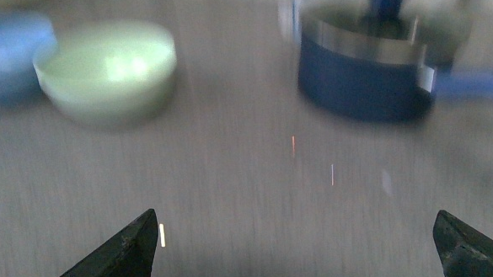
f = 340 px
how much do we shift the wrist sideways to center the fingers on the green bowl at x=106, y=73
Tell me briefly.

Close to 18.9cm left.

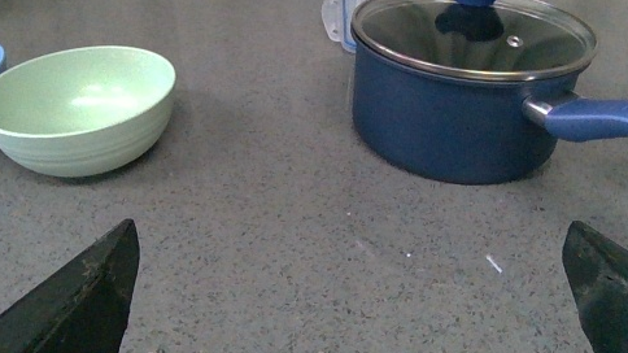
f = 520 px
how much do we shift the wrist sideways to center the fingers on the green bowl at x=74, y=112
Tell me briefly.

Close to 19.4cm left.

